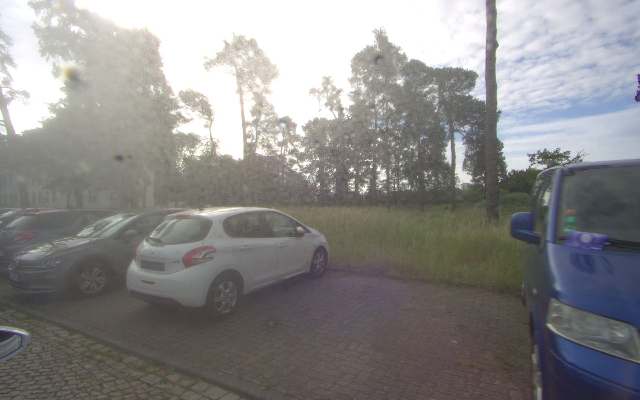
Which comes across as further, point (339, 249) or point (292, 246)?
point (339, 249)

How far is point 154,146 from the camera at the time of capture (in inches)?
1277

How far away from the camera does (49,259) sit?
5.43m

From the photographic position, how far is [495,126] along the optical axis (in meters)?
13.7

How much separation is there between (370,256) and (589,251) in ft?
17.8

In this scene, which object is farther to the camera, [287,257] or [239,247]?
[287,257]

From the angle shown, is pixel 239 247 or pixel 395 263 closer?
pixel 239 247

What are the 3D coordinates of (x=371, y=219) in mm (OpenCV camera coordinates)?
(1857, 486, 11998)

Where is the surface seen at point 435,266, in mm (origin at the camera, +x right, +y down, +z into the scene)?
(2360, 1188, 6733)

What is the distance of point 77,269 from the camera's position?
5516 mm

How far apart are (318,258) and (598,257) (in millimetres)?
5002

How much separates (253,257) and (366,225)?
21.7ft

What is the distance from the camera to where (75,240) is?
593 cm

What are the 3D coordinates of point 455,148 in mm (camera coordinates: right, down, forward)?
(17948, -7320, 43502)

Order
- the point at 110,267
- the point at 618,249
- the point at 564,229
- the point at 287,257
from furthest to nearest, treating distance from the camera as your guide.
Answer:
the point at 110,267 → the point at 287,257 → the point at 564,229 → the point at 618,249

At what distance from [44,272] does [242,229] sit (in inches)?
130

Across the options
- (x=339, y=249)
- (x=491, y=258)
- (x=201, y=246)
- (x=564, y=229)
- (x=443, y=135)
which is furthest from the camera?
(x=443, y=135)

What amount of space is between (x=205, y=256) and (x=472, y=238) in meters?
6.19

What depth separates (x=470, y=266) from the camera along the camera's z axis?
667cm

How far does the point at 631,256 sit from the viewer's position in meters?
2.02

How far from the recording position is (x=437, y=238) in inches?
402

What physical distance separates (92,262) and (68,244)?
486 mm

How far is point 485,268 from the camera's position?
622 centimetres
